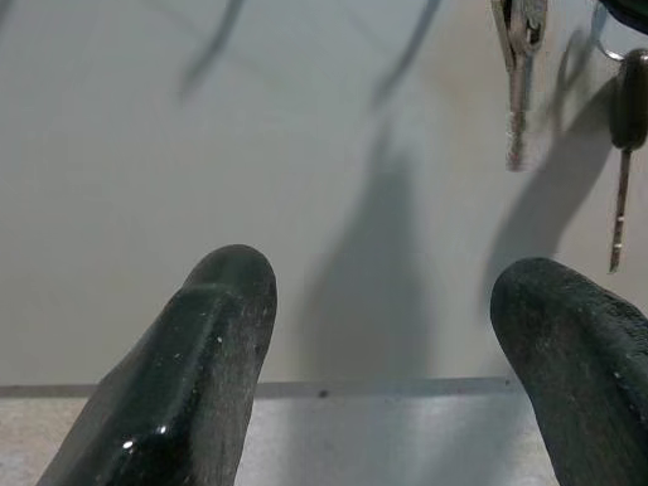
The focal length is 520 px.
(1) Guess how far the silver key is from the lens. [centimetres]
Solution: 14.0cm
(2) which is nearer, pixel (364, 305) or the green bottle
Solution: not in view
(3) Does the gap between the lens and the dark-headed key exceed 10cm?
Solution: yes
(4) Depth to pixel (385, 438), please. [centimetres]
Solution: 24.2cm
